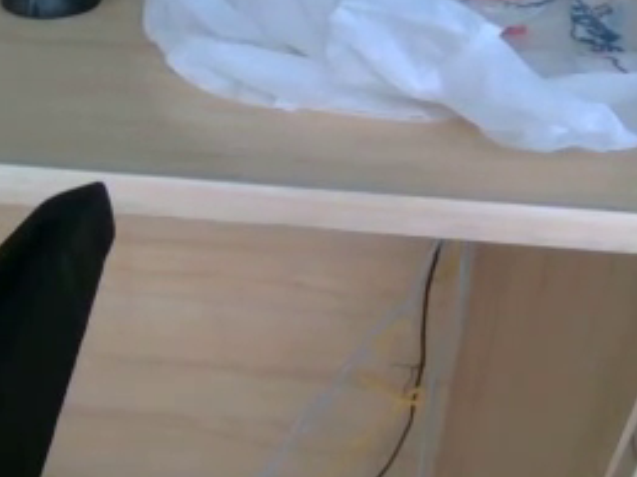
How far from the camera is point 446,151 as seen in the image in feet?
1.07

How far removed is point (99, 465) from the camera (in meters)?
1.16

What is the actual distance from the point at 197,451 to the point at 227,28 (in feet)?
2.81

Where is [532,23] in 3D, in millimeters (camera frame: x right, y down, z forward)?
(118, -119, 436)

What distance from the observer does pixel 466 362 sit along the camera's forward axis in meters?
0.88

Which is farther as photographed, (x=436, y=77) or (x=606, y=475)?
(x=606, y=475)

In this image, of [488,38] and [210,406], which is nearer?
[488,38]

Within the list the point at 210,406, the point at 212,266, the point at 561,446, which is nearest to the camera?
the point at 561,446

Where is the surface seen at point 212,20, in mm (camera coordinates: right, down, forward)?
(-49, -101, 375)

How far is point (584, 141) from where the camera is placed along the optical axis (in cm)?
28.8

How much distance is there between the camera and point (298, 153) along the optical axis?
321 mm

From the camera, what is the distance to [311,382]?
1.02 m

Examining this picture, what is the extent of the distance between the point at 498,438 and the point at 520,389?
3.61 inches

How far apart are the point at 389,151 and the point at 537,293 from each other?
1.019 feet

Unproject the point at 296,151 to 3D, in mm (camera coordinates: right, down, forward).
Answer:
(-9, -35, 323)

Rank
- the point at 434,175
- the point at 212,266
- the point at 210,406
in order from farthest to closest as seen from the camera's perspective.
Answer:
the point at 210,406, the point at 212,266, the point at 434,175

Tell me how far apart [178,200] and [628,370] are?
0.808 ft

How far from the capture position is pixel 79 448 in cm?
114.5

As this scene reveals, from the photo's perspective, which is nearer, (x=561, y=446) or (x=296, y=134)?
(x=296, y=134)

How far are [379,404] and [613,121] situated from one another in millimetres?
779

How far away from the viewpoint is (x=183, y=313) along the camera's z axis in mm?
971

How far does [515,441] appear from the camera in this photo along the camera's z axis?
63.8cm

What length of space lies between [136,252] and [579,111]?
2.315 ft
